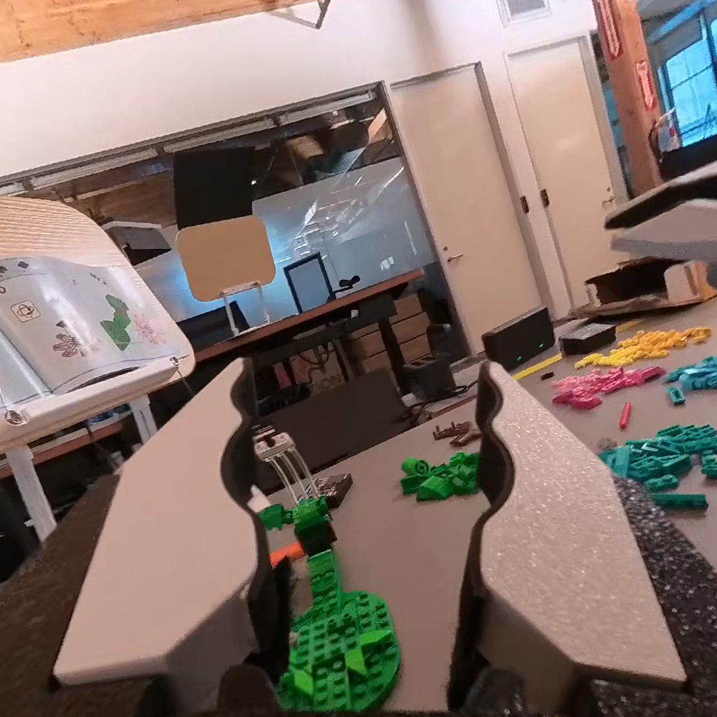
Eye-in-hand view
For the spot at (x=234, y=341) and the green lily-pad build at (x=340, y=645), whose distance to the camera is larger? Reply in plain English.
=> The farther one is the spot at (x=234, y=341).
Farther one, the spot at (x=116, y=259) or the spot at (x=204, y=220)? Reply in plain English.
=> Farther: the spot at (x=204, y=220)
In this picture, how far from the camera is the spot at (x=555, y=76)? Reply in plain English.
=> Close to 4.89 m.
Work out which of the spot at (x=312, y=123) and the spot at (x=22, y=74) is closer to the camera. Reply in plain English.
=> The spot at (x=22, y=74) is the nearer one.
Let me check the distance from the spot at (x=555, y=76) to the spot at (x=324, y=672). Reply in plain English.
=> I get 5.71 m.
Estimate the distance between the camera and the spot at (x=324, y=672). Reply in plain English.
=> The camera is 0.21 m from the spot at (x=324, y=672).
